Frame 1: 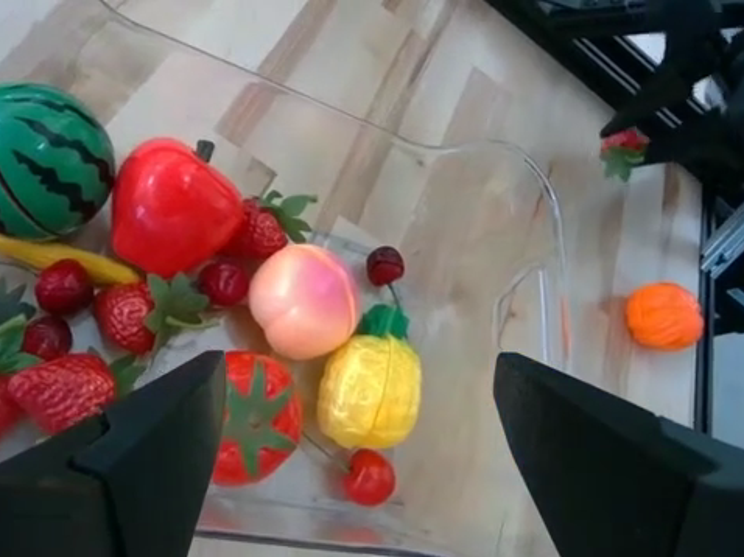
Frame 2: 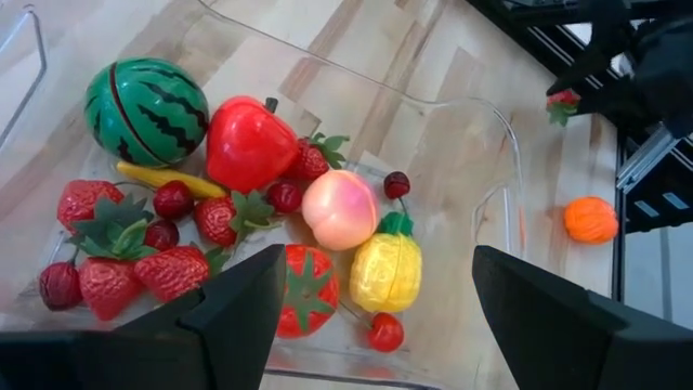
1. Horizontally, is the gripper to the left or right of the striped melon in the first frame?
Right.
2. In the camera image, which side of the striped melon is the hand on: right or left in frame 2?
Right.
